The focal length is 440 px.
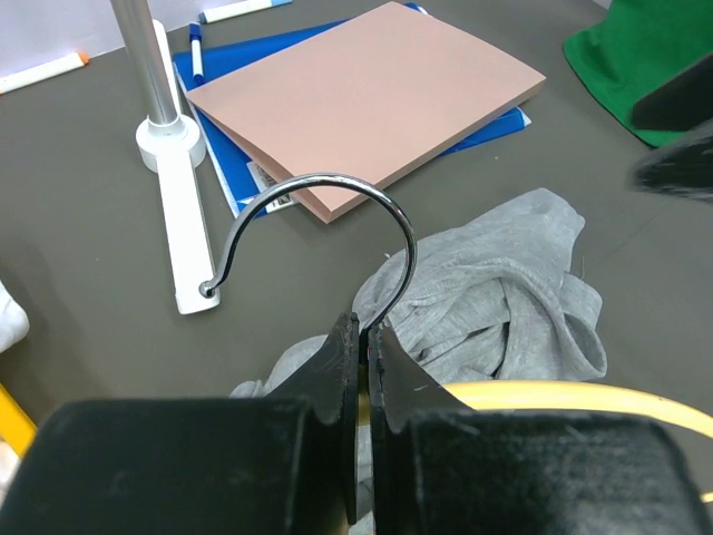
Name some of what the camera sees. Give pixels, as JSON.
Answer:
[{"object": "metal hook", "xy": [335, 184]}]

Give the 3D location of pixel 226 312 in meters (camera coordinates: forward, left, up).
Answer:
(0.343, 0.107, -0.035)

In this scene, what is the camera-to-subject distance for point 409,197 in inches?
16.27

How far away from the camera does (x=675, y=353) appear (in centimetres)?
34.8

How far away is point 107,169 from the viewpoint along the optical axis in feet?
1.339

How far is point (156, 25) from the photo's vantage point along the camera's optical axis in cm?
48.8

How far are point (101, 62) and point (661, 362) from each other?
629 millimetres

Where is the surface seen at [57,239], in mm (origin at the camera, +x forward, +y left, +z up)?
(367, 260, 25)

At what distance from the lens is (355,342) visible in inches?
4.52

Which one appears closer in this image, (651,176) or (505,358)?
(651,176)

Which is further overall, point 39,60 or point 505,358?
point 39,60

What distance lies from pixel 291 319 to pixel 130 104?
30.5 cm

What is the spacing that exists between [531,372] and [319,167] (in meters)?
0.229

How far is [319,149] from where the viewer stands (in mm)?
384

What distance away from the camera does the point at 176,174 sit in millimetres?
385

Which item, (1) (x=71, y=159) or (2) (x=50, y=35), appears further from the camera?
(2) (x=50, y=35)

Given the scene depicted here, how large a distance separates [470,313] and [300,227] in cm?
18.3

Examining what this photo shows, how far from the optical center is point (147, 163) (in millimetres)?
405
